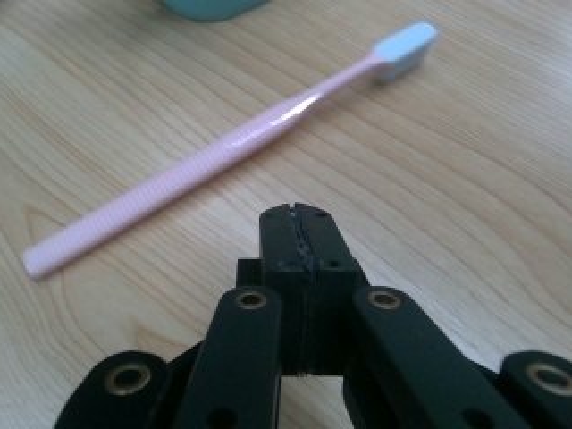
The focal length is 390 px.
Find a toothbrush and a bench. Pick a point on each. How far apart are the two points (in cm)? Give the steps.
Toothbrush: pixel (238, 147), depth ≈ 15.3 cm
Bench: pixel (508, 179), depth ≈ 14.5 cm
Difference in the image plane ≈ 10.2 cm
Depth difference = 15.3 - 14.5 = 0.8 cm
Straight-line distance = √(difference in the image plane² + depth difference²) = √(10.2² + 0.8²) = 10.2 cm
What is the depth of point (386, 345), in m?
0.059
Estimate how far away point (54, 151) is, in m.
0.172
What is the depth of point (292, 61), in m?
0.183
